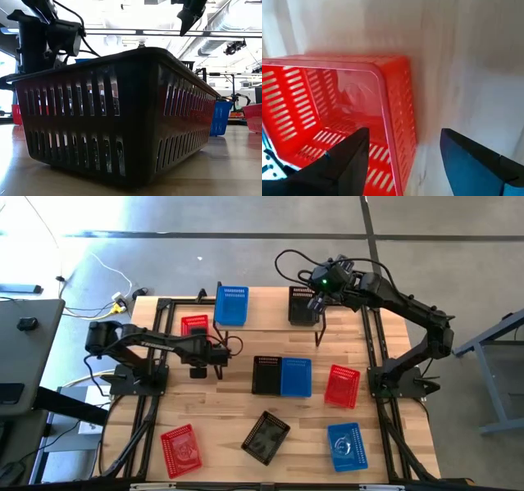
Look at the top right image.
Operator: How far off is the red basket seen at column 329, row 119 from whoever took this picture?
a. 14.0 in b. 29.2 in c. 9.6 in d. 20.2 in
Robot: c
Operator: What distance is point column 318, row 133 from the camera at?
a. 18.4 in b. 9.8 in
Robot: b
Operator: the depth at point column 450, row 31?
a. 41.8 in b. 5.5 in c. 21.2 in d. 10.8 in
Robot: b
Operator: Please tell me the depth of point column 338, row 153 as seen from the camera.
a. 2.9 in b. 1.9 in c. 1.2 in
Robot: a
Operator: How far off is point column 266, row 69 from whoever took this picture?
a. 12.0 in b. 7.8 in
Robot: b
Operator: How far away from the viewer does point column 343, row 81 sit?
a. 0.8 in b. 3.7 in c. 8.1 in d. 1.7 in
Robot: c
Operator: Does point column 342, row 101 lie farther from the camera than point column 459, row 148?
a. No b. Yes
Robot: b
